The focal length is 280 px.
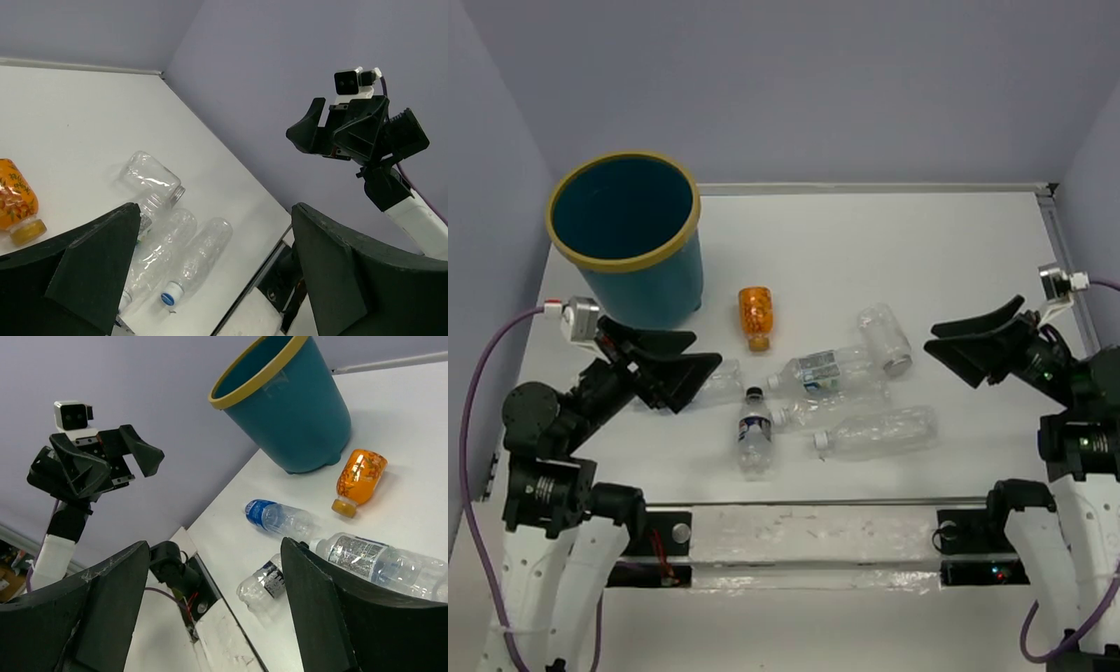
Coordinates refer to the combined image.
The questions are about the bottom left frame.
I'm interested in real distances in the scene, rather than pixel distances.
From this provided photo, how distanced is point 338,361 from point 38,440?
0.917m

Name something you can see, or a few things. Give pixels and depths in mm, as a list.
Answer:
- blue-ended bottle (279, 515): 585 mm

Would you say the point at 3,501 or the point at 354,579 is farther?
the point at 3,501

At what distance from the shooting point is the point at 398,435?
1.793 feet

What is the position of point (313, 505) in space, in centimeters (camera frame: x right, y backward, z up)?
(18.8, -58.9, 0.1)

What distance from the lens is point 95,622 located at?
86 mm

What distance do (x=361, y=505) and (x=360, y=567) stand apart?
175 mm

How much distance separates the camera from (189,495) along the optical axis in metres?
0.920

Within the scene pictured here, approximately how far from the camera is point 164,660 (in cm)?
62.4

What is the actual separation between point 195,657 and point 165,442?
1.903 ft

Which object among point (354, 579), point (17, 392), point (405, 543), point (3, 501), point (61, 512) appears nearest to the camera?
point (354, 579)

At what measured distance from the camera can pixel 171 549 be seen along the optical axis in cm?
62.7

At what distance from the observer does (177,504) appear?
91.5 centimetres

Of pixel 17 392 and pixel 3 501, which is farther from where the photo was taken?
pixel 3 501

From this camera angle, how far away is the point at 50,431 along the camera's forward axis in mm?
708

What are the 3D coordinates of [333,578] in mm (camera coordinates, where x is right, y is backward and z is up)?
(34, -86, -23)

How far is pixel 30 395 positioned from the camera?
0.667 meters

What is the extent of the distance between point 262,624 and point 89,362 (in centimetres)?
73.1
